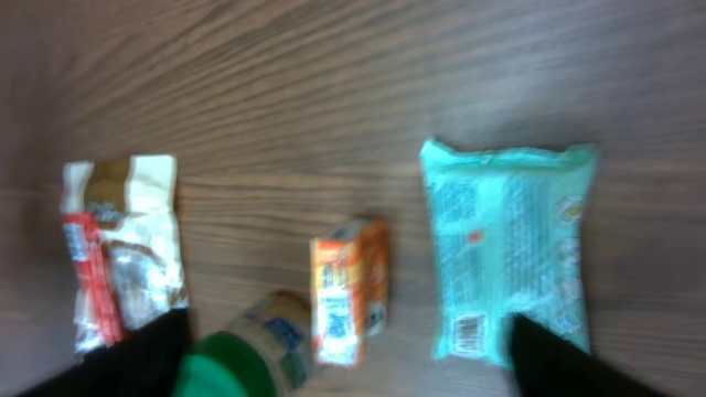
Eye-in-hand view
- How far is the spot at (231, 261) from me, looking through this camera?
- 288 millimeters.
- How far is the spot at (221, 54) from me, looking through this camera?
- 254 millimeters.
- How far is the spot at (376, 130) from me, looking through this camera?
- 216 millimeters.
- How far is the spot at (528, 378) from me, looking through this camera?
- 81 millimeters.
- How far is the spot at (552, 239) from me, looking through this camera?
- 160 millimeters.
